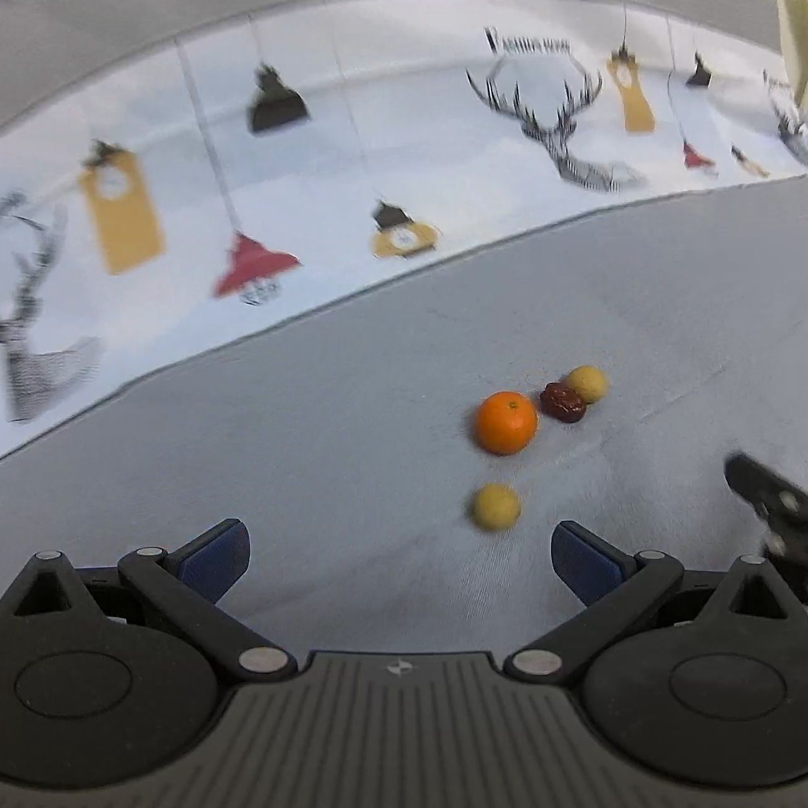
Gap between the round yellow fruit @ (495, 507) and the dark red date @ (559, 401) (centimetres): 7
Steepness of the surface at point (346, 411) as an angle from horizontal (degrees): 0
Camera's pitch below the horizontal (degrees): 56
